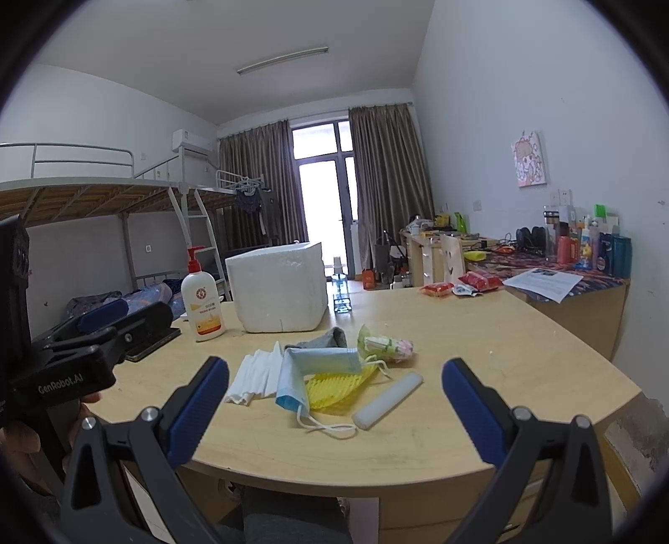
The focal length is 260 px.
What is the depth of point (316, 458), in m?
0.199
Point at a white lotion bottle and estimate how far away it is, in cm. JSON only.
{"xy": [198, 288], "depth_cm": 47.4}
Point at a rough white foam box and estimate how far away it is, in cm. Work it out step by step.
Position in the image: (279, 293)
Endpoints: (272, 247), (284, 331)
Apparent span = sqrt((284 - 272)^2 + (331 - 247)^2) = 85 px
Physical span: about 16.8 cm
Distance from the camera = focal length * physical span / apparent span = 260 * 16.8 / 85 = 51.4 cm
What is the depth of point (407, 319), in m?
0.498
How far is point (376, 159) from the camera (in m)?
3.442
